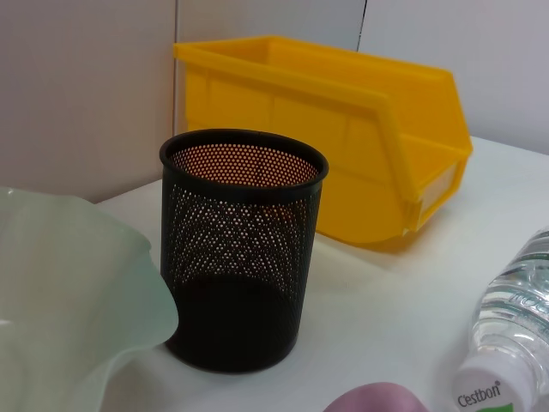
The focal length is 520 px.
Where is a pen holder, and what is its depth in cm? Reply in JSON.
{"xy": [240, 248], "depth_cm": 23.9}
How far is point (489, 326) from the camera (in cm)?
25.7
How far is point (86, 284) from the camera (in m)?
0.275
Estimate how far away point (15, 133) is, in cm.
34.2
